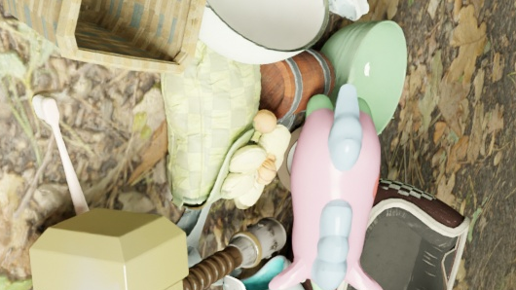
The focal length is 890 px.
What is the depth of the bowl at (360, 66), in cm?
109.1
